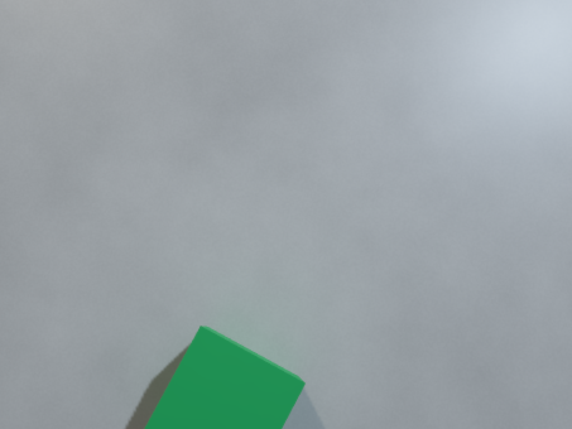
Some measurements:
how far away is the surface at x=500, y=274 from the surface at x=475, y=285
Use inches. Around 0.4 inches.
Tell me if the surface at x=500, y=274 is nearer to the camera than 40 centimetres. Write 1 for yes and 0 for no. 1
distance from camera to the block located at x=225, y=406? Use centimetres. Somewhere near 19.0 centimetres.
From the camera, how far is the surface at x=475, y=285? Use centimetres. That's 23.4 centimetres.
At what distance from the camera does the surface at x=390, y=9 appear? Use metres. Around 0.249 metres.
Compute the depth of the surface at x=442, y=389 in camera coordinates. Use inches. Maybe 9.0 inches.
